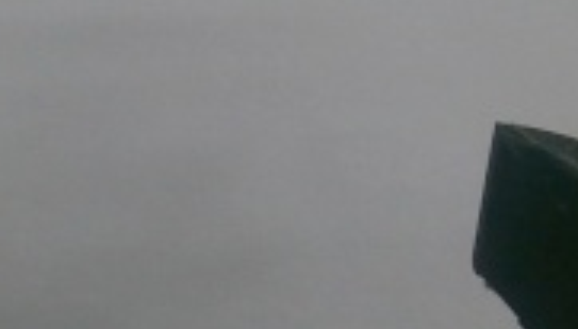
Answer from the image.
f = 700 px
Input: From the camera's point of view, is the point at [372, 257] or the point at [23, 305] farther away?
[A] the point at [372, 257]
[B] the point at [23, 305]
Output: A
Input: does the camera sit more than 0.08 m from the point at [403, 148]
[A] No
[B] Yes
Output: B
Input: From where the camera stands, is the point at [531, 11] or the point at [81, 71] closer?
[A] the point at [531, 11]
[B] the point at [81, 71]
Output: B
